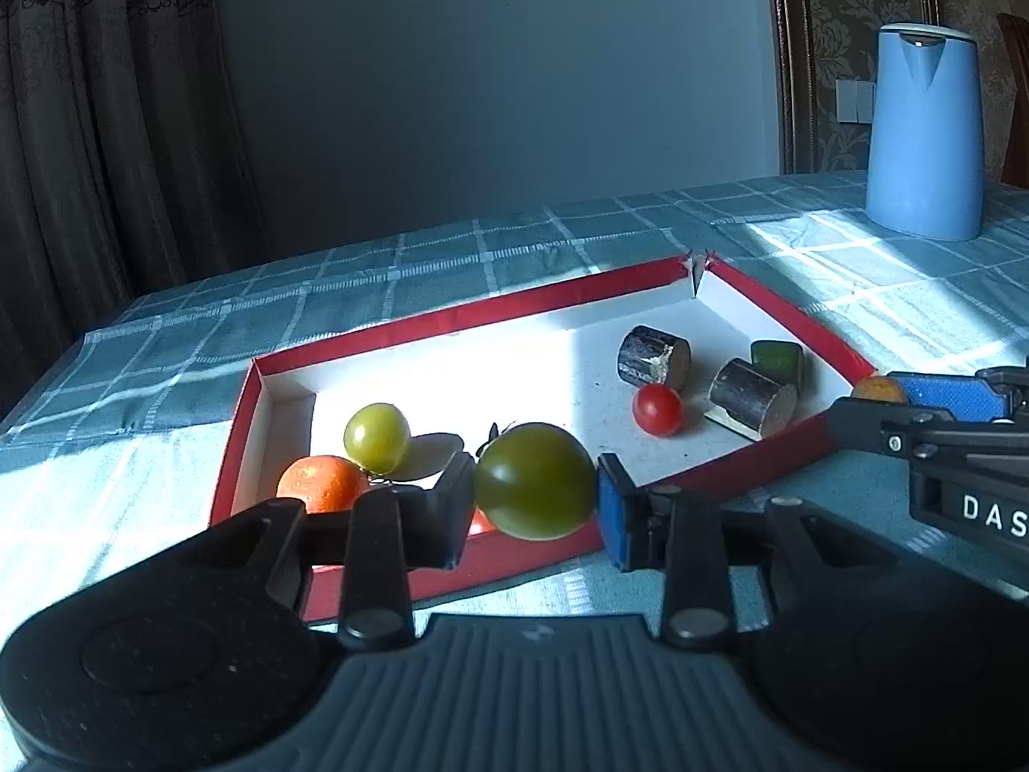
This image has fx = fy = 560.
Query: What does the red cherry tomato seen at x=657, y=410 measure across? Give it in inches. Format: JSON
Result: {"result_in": 1.0}
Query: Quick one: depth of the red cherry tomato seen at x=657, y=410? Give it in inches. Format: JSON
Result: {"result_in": 10.5}
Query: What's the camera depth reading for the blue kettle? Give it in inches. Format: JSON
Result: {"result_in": 17.7}
